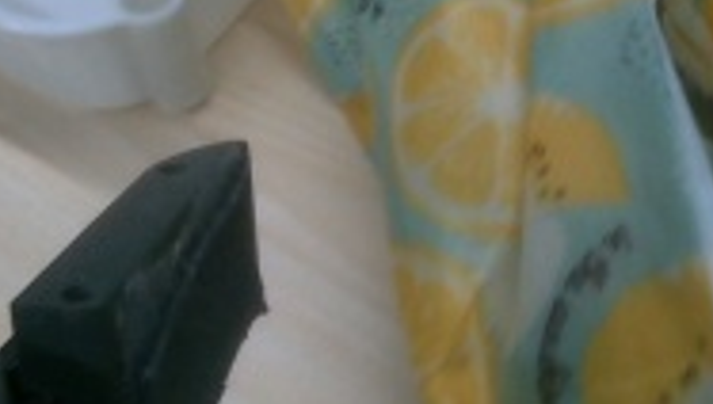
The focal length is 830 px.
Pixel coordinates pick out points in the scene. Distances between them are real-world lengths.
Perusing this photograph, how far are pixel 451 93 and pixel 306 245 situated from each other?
0.223 feet

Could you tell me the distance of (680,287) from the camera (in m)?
0.129

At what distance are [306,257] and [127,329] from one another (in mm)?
138

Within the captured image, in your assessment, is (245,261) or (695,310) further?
(695,310)

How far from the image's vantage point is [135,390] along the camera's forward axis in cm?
7.1

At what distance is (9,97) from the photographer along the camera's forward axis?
0.762 feet

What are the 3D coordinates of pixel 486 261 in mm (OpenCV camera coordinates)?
(24, 11, 152)

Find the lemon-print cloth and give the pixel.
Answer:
[650,59]

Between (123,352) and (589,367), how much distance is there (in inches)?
3.60

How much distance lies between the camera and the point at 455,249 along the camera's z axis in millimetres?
155

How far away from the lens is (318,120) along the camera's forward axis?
0.228 meters

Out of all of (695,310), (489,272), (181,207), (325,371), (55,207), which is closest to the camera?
(181,207)

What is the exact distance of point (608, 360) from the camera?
13.7 cm

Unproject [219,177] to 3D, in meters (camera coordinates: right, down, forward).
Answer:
(-0.014, -0.003, 0.090)

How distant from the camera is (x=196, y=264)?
81mm

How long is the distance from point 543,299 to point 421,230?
2.8 centimetres

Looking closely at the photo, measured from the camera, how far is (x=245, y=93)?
233mm

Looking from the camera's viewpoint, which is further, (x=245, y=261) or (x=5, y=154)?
(x=5, y=154)
